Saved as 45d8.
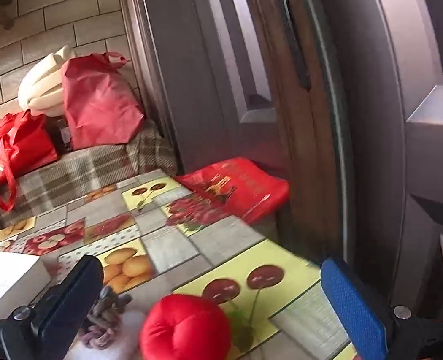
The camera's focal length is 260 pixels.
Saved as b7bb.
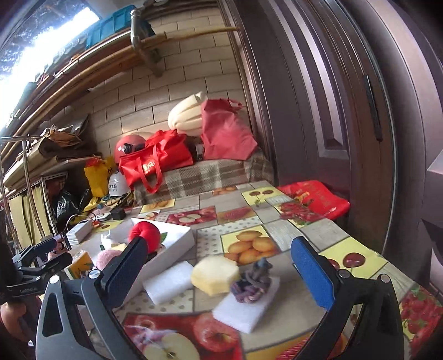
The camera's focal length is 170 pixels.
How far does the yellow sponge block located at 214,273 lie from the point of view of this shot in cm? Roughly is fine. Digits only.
20

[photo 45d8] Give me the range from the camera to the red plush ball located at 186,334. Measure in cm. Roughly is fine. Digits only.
15

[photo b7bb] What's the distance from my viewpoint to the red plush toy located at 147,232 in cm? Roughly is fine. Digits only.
30

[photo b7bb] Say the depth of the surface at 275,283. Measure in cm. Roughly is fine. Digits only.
19

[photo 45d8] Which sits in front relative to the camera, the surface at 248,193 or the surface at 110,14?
surface at 248,193

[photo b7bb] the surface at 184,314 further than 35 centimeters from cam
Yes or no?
No.

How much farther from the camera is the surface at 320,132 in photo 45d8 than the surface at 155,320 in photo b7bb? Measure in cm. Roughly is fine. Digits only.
17

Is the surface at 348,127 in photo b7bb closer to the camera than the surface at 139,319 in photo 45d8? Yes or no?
No.

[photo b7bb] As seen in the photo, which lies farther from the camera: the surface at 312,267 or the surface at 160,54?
surface at 160,54

